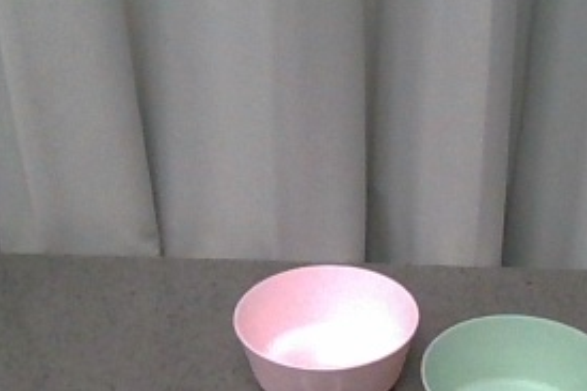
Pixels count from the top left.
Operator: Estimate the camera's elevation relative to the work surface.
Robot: about 0.354 metres
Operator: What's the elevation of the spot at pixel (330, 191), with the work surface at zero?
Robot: about 0.062 metres
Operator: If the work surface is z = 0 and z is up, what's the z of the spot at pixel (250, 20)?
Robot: about 0.202 metres
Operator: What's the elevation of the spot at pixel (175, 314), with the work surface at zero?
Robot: about 0.000 metres
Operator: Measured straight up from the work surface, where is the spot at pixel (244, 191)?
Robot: about 0.061 metres
